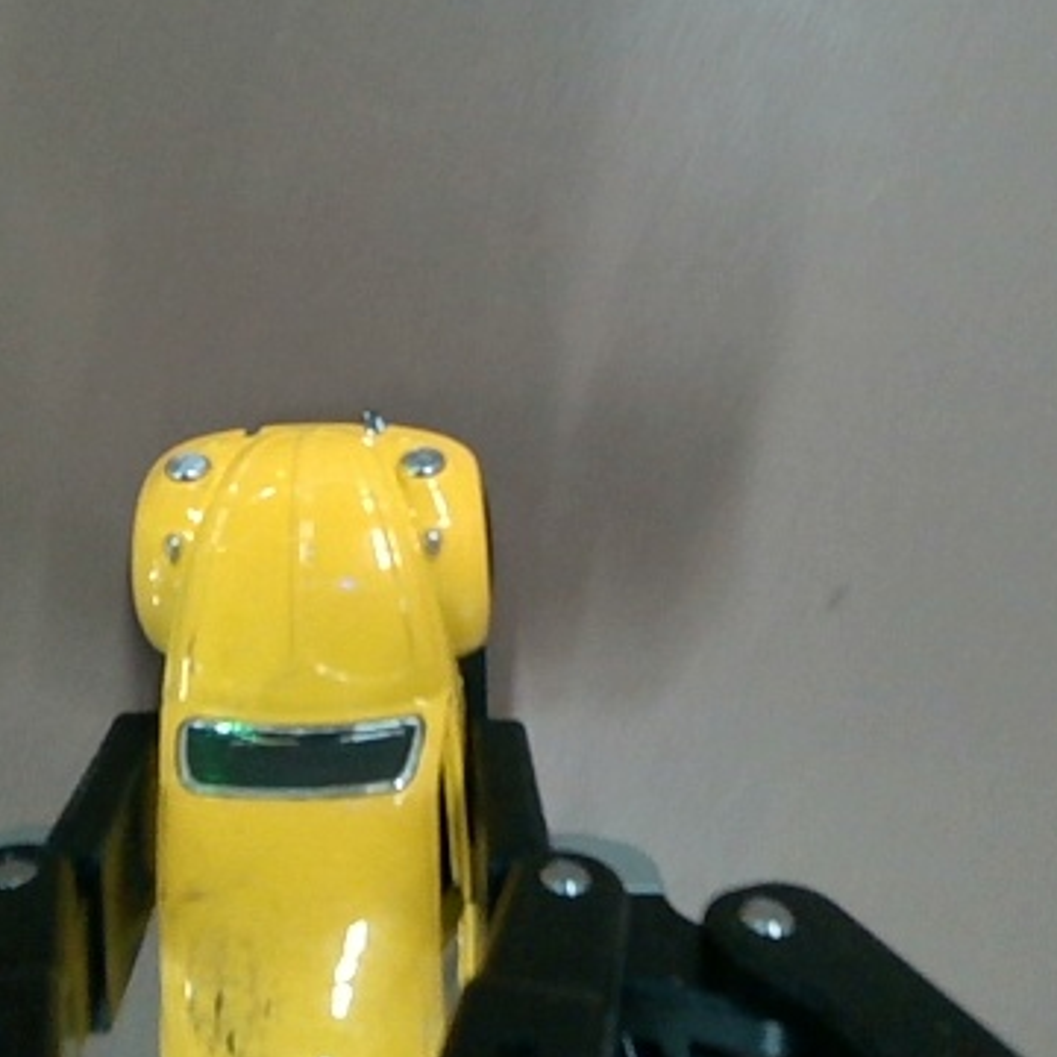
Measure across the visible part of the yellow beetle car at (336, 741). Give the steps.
Real size: about 3.6 cm
Endpoints: (160, 741), (465, 741)
Size in pixels = 465 - 160 = 305 px
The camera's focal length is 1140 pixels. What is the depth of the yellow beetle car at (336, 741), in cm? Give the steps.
Depth = focal length * real size / size in pixels = 1140 * 3.6 / 305 = 13.5 cm
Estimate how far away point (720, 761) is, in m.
0.160
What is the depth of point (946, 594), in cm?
15.8
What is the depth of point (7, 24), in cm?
15.8
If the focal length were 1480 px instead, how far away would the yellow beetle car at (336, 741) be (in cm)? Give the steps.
Depth = focal length * real size / size in pixels = 1480 * 3.6 / 305 = 17.5 cm
